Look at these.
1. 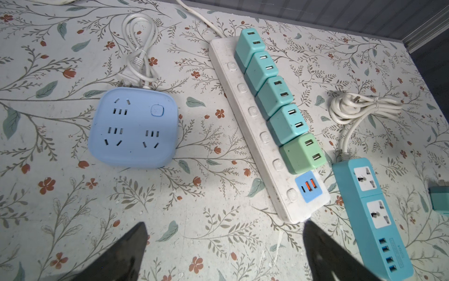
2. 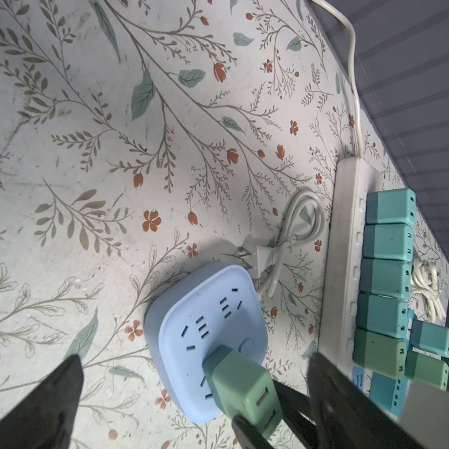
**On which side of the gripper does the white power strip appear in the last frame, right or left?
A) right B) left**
A

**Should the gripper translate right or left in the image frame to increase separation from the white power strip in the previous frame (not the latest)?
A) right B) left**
B

